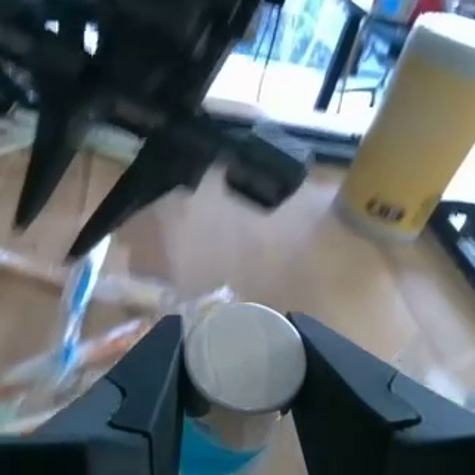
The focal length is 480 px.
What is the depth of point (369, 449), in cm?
6.3
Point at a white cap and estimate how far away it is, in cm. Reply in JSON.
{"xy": [247, 365], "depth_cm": 8.5}
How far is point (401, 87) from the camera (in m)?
0.456
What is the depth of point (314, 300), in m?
0.432
